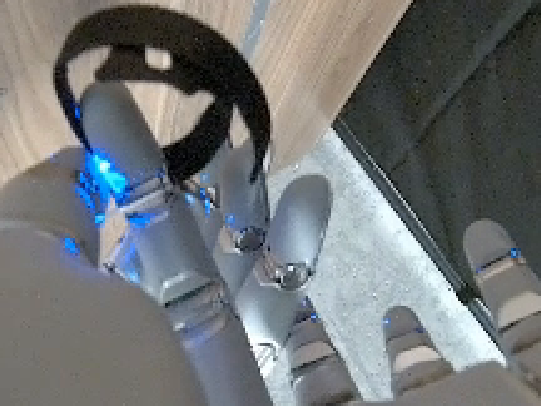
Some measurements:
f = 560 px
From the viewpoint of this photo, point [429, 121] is 79 cm away.
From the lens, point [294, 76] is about 62 cm away.
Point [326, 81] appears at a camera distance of 71 cm.
